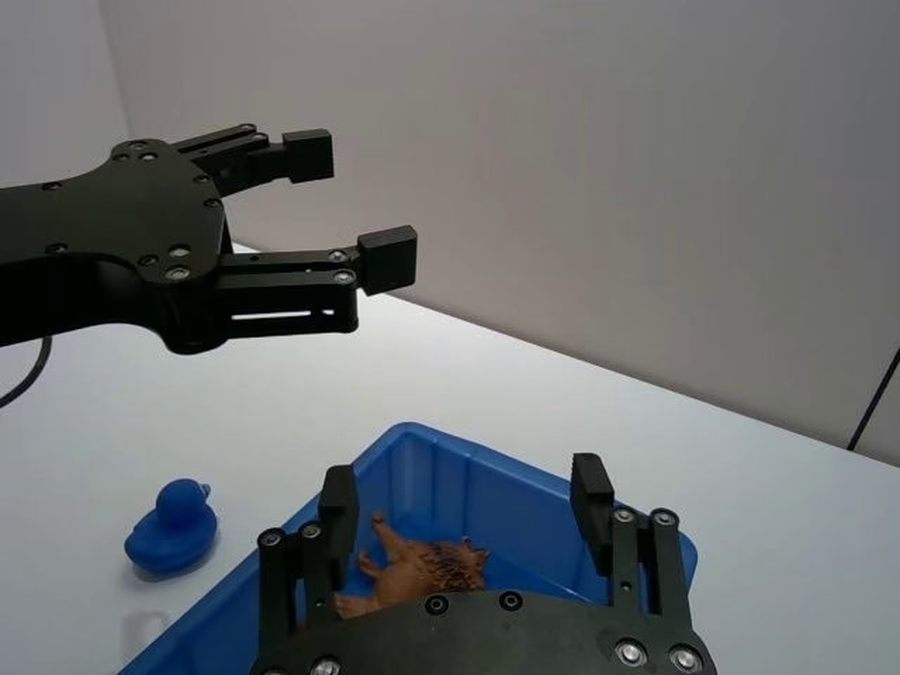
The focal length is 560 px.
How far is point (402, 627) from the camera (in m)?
0.099
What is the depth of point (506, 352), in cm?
54.5
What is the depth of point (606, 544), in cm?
13.9
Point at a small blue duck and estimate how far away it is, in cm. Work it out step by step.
Pixel: (170, 526)
Endpoints: (150, 512), (208, 554)
Apparent size = √((208 - 150)² + (554 - 512)²) = 72 px
True size ≈ 4.3 cm
Depth = focal length · true size / apparent size = 560 · 4.3 / 72 = 33.4 cm
